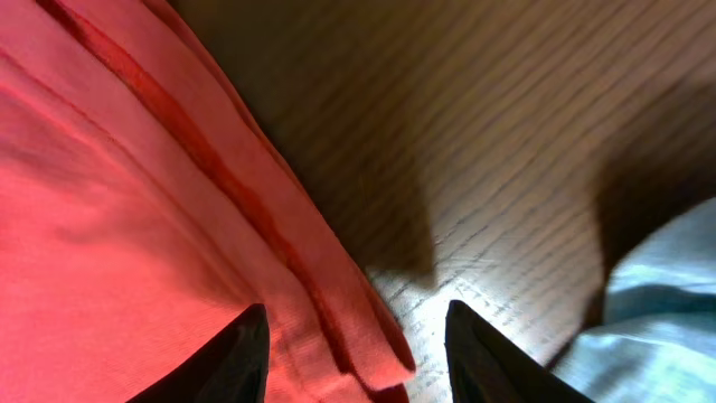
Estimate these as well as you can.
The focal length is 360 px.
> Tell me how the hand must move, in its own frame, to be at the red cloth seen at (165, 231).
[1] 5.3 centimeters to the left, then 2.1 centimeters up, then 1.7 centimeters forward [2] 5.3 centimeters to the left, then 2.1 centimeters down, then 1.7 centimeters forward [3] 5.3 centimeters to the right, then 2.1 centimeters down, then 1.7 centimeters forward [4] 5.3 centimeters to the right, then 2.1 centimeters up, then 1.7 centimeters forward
[1] 5.3 centimeters to the left, then 2.1 centimeters up, then 1.7 centimeters forward
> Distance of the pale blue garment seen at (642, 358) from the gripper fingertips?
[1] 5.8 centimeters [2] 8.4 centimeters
[2] 8.4 centimeters
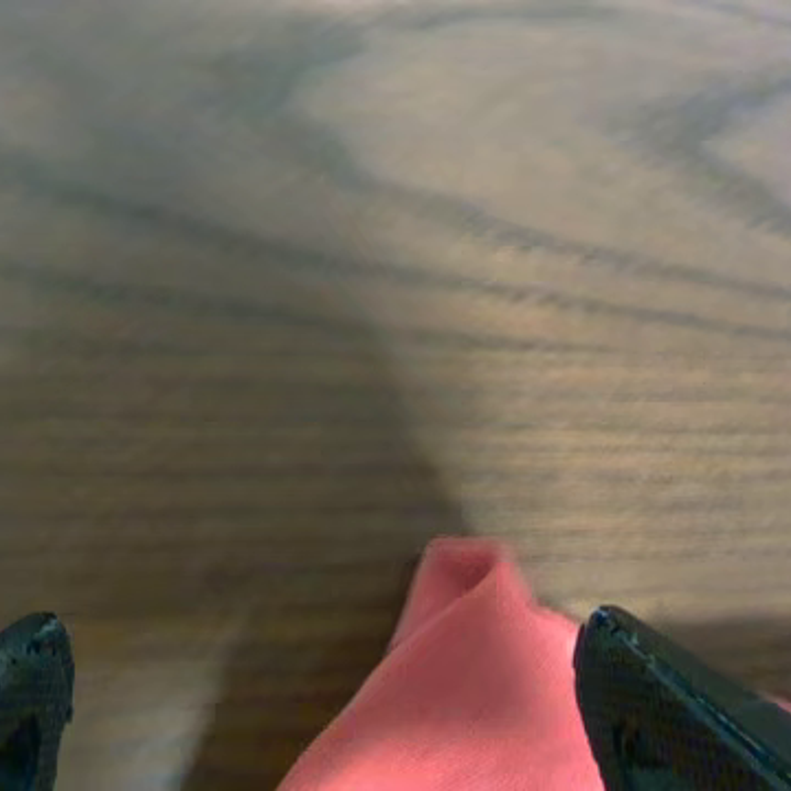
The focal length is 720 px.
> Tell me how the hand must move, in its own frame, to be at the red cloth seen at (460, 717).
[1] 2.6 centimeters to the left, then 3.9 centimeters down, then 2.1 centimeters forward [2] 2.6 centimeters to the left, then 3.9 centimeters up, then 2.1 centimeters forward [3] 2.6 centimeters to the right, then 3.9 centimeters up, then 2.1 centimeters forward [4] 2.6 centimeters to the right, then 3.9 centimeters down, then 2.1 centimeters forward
[4] 2.6 centimeters to the right, then 3.9 centimeters down, then 2.1 centimeters forward
